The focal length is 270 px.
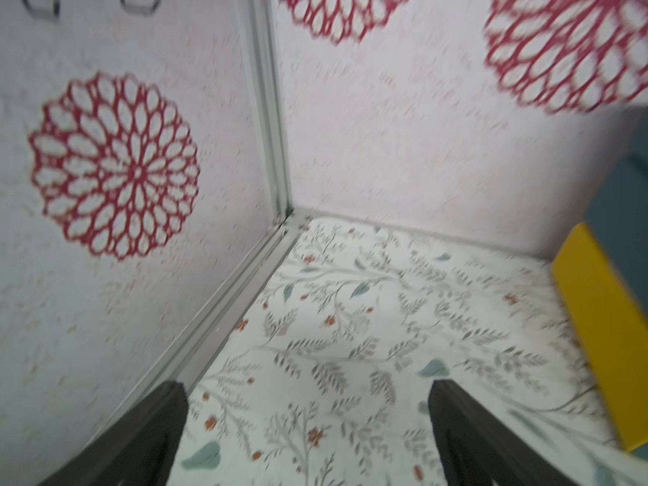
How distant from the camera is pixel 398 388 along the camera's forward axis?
263 mm

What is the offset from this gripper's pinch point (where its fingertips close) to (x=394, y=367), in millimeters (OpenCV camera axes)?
(74, 69, 183)

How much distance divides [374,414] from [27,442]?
0.303m

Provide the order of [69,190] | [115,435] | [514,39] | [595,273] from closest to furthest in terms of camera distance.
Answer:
[115,435]
[69,190]
[595,273]
[514,39]

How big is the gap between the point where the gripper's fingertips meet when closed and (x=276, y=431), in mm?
182

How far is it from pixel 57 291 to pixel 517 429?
403 millimetres

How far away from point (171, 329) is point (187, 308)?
0.029 m

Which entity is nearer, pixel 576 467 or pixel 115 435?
pixel 115 435

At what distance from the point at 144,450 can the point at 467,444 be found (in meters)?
0.087

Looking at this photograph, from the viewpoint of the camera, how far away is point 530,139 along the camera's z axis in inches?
13.85

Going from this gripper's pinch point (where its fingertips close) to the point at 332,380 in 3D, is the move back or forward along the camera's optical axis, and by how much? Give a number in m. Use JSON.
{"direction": "forward", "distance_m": 0.175}

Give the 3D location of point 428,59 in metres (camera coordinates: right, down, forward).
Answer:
(0.128, -0.212, 0.338)

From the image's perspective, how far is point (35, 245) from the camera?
0.657 feet

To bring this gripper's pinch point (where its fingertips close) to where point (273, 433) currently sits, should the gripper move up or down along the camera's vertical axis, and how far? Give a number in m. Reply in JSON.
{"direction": "down", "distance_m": 0.107}

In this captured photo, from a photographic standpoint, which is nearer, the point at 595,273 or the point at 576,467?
the point at 576,467

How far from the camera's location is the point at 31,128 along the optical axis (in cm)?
18.1

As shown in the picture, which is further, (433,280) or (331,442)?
(433,280)

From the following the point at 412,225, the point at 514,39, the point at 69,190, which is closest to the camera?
the point at 69,190

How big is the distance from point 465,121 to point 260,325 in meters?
0.360

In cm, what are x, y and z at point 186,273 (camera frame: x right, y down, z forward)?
(-17.4, 3.7, 33.8)

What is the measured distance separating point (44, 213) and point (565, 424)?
452mm

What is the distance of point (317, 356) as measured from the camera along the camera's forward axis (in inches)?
11.44

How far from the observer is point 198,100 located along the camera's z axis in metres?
0.293

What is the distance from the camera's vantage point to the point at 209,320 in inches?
13.93

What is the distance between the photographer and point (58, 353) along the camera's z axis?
232mm

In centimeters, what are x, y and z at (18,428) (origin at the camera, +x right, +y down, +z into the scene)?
(-25.7, 14.7, 21.8)

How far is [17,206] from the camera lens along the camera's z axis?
18.6 centimetres
